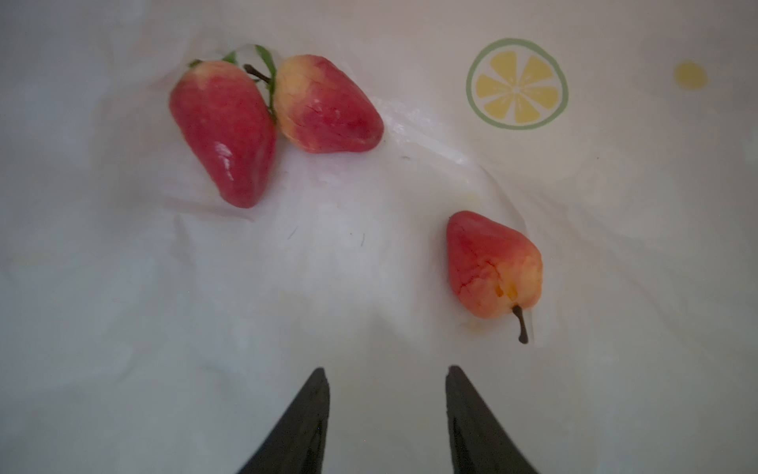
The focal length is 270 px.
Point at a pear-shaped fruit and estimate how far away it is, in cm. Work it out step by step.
Location: (494, 267)
Edges: (447, 266), (541, 261)
Span in the image = √((541 - 447)² + (266 - 261)²) = 94 px
True span ≈ 5.8 cm
Depth = focal length · true span / span in the image = 270 · 5.8 / 94 = 16.7 cm
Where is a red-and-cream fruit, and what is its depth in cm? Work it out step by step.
Location: (324, 107)
Edges: (274, 104), (372, 104)
Span in the image = 372 - 274 = 98 px
True span ≈ 6.2 cm
Depth = focal length · true span / span in the image = 270 · 6.2 / 98 = 17.1 cm
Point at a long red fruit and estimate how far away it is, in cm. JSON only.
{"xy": [223, 131], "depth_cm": 13.5}
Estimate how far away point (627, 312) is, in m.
0.22
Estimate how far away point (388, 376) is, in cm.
15.3
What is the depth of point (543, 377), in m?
0.18
